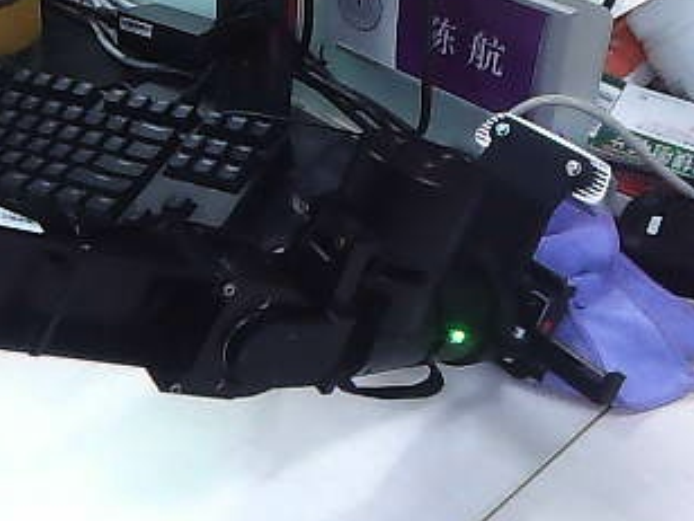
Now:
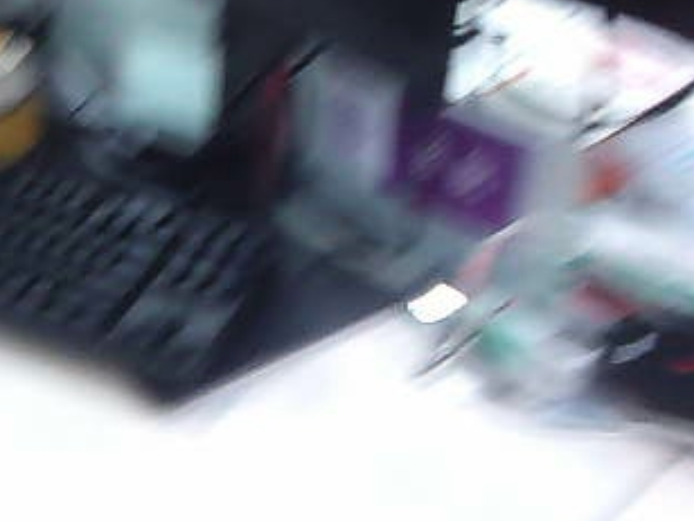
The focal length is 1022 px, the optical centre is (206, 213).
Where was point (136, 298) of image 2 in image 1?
[148, 180]
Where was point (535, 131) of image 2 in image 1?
[563, 0]
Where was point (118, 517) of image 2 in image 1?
[135, 397]
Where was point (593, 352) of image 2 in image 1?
[623, 227]
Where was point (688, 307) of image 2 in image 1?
out of view
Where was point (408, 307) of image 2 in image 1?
hidden
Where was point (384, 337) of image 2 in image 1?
hidden
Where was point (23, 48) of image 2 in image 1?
out of view
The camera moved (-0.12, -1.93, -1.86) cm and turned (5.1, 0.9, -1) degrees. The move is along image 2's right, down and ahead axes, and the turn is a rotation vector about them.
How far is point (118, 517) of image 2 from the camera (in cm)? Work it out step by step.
In image 1: (135, 397)
Lens distortion: small
With the camera's turn undone = (135, 397) rotated by (-5.1, -0.9, 1) degrees = (113, 492)
Parallax in y = 492 − 517 = -25 px
Pixels from centre = 492 − 213 = 279 px
Depth = (focal length × move down − pixels from centre × move ahead) ÷ parallax = (1022 × (-1.93) − 279 × (-1.86)) ÷ (-25) = (-1972.46 − (-518.94)) ÷ (-25) = -1453.52 ÷ (-25) = 58.1 cm
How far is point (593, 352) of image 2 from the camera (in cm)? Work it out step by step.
In image 1: (623, 227)
Lens distortion: small
With the camera's turn undone = (623, 227) rotated by (-5.1, -0.9, 1) degrees = (606, 325)
Parallax in y = 325 − 352 = -27 px
Pixels from centre = 325 − 213 = 112 px
Depth = (focal length × move down − pixels from centre × move ahead) ÷ parallax = (1022 × (-1.93) − 112 × (-1.86)) ÷ (-27) = (-1972.46 − (-208.32)) ÷ (-27) = -1764.14 ÷ (-27) = 65.3 cm
